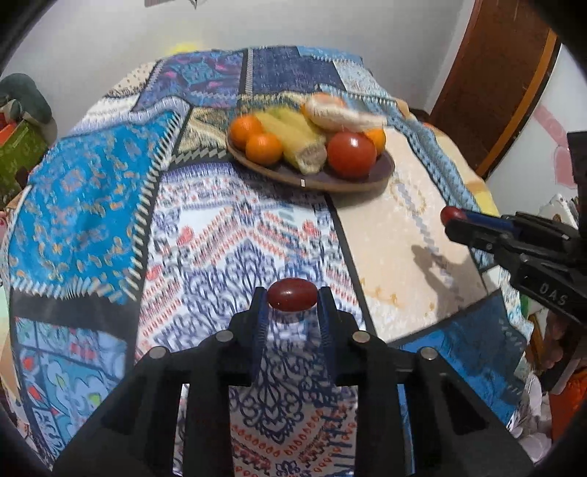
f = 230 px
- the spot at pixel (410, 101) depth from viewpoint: 1.623m
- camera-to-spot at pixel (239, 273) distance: 0.159m
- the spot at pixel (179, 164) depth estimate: 0.209m
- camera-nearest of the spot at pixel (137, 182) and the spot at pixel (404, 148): The spot at pixel (137, 182)
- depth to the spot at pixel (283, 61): 0.402m
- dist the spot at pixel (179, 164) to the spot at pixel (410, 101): 2.213m
